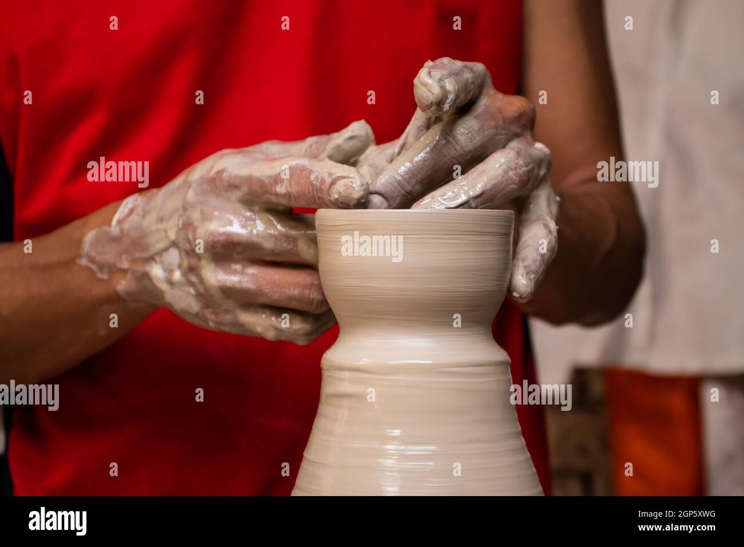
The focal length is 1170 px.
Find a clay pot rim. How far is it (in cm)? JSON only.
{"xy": [409, 212], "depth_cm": 72.8}
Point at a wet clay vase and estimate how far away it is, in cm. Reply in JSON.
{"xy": [415, 359], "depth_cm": 73.9}
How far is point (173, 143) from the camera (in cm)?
97.4
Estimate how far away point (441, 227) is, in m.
0.732
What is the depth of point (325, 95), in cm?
99.8
